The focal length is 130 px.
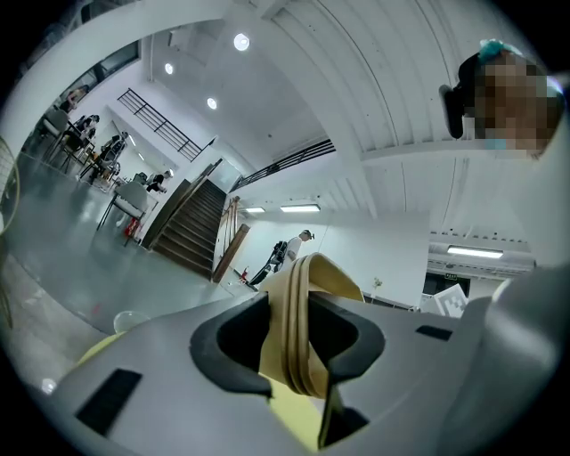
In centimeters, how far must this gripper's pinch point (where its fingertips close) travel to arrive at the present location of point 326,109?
167.3

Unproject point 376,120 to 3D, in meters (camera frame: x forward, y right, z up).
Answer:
(1.085, 1.013, 1.201)

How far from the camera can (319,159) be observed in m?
2.127

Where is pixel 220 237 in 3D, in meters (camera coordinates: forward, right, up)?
(3.601, -1.837, -0.255)

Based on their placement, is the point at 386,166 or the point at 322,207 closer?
the point at 386,166

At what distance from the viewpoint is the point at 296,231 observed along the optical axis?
137.87 inches

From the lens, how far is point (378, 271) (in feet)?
5.753

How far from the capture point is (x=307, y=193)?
295.5 centimetres

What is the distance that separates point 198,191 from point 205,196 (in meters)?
0.293

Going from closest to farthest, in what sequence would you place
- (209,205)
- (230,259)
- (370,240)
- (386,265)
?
(386,265)
(370,240)
(230,259)
(209,205)

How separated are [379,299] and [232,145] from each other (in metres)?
8.211

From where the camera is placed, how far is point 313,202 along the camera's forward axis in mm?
3183

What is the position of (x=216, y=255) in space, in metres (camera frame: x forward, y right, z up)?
(2.837, -1.550, -0.609)

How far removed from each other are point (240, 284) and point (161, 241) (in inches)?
78.82

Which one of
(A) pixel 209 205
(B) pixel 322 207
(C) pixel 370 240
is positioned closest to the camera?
(C) pixel 370 240

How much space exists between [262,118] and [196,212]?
4470 millimetres

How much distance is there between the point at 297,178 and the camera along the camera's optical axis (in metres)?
2.498

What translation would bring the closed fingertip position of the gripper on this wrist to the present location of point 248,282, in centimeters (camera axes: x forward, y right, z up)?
(332.9, -101.4, -142.7)

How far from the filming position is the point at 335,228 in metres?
2.751

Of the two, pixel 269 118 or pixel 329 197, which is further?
pixel 269 118

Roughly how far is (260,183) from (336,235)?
2.334 meters

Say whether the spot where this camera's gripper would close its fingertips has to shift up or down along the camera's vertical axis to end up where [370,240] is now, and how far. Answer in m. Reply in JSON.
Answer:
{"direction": "down", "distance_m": 0.164}

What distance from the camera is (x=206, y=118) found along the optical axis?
4932mm

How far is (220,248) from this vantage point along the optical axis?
3.156m

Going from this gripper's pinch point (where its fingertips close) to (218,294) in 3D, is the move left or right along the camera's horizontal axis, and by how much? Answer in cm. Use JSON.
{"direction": "left", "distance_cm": 108.0}

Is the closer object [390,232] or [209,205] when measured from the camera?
[390,232]

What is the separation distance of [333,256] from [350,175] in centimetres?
144.7
